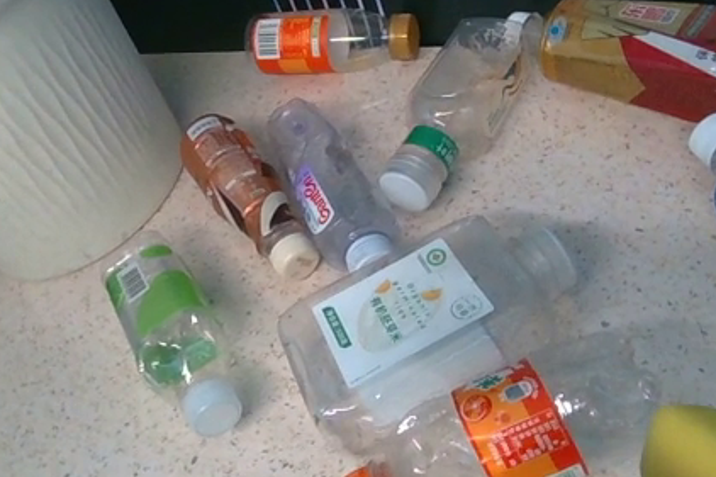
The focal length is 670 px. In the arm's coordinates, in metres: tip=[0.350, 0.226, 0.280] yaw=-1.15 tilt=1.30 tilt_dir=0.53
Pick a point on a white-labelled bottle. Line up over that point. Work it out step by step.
White-labelled bottle: pixel (419, 316)
Going straight down, the gripper lands: below the picture
Offset right in the picture: about -0.016 m
Offset up in the picture: about 0.174 m
Picture right, in the arm's axes = (cos(yaw), sin(yaw)) = (cos(-1.15), sin(-1.15)) = (0.408, -0.913)
Picture up, in the arm's axes = (-sin(yaw), cos(yaw)) = (0.913, 0.408)
Move = offset right * picture right + offset up * picture up = -0.016 * (0.408, -0.913) + 0.174 * (0.913, 0.408) = (0.152, 0.086) m
Goal = tip + move = (0.350, 0.226) + (0.152, 0.086) = (0.502, 0.312) m
Length of the move = sqrt(0.152^2 + 0.086^2) = 0.175 m
Lined up before moving (within 0.02 m)? 0.175 >= 0.02, so no
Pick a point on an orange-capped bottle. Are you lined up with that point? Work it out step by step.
Orange-capped bottle: pixel (504, 435)
Going straight down, the gripper lands: below the picture
Offset right in the picture: about 0.014 m
Offset up in the picture: about 0.100 m
Picture right, in the arm's axes = (cos(yaw), sin(yaw)) = (cos(-1.15), sin(-1.15)) = (0.408, -0.913)
Picture up, in the arm's axes = (-sin(yaw), cos(yaw)) = (0.913, 0.408)
Move = offset right * picture right + offset up * picture up = 0.014 * (0.408, -0.913) + 0.100 * (0.913, 0.408) = (0.097, 0.028) m
Goal = tip + move = (0.350, 0.226) + (0.097, 0.028) = (0.447, 0.254) m
Length of the move = sqrt(0.097^2 + 0.028^2) = 0.101 m
Lined up (within 0.02 m)? 0.101 >= 0.02, so no
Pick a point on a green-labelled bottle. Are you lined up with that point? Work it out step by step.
Green-labelled bottle: pixel (165, 316)
Going straight down, the gripper lands: below the picture
Offset right in the picture: about -0.173 m
Offset up in the picture: about 0.209 m
Picture right, in the arm's axes = (cos(yaw), sin(yaw)) = (cos(-1.15), sin(-1.15)) = (0.408, -0.913)
Picture up, in the arm's axes = (-sin(yaw), cos(yaw)) = (0.913, 0.408)
Move = offset right * picture right + offset up * picture up = -0.173 * (0.408, -0.913) + 0.209 * (0.913, 0.408) = (0.120, 0.243) m
Goal = tip + move = (0.350, 0.226) + (0.120, 0.243) = (0.470, 0.469) m
Length of the move = sqrt(0.120^2 + 0.243^2) = 0.271 m
Lined up (within 0.02 m)? 0.271 >= 0.02, so no
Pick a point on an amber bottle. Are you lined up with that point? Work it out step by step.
Amber bottle: pixel (664, 55)
Going straight down, the gripper lands: below the picture
Offset right in the picture: about 0.161 m
Offset up in the picture: about 0.316 m
Picture right, in the arm's axes = (cos(yaw), sin(yaw)) = (cos(-1.15), sin(-1.15)) = (0.408, -0.913)
Picture up, in the arm's axes = (-sin(yaw), cos(yaw)) = (0.913, 0.408)
Move = offset right * picture right + offset up * picture up = 0.161 * (0.408, -0.913) + 0.316 * (0.913, 0.408) = (0.354, -0.018) m
Goal = tip + move = (0.350, 0.226) + (0.354, -0.018) = (0.704, 0.208) m
Length of the move = sqrt(0.354^2 + (-0.018)^2) = 0.354 m
Lined up (within 0.02 m)? 0.354 >= 0.02, so no
